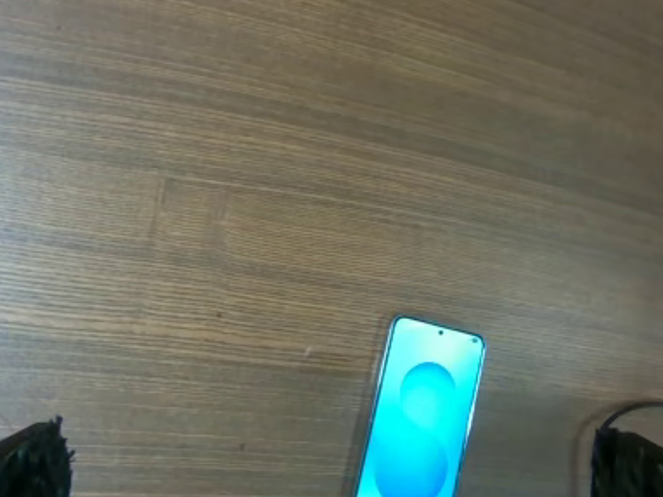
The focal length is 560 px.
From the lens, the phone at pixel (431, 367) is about 0.371 m away.
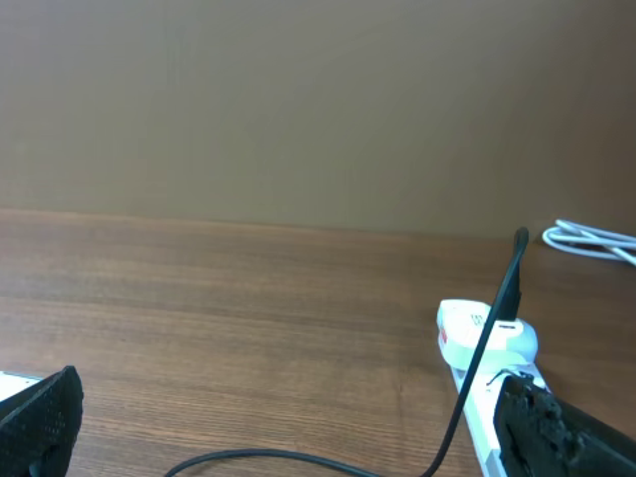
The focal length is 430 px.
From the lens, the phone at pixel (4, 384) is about 0.330 m away.
